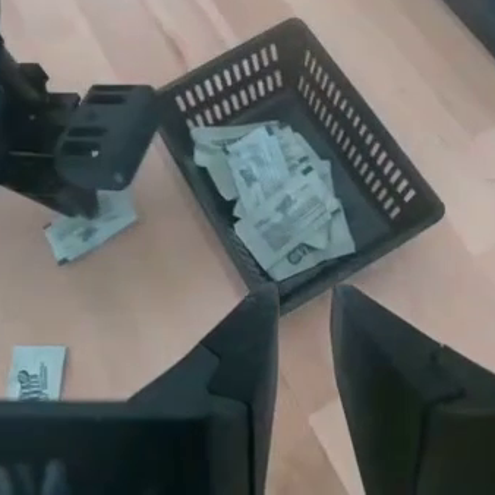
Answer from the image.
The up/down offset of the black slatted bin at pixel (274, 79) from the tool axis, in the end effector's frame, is 3.8 centimeters up.
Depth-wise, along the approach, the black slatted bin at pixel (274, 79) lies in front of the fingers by 24.7 centimeters.
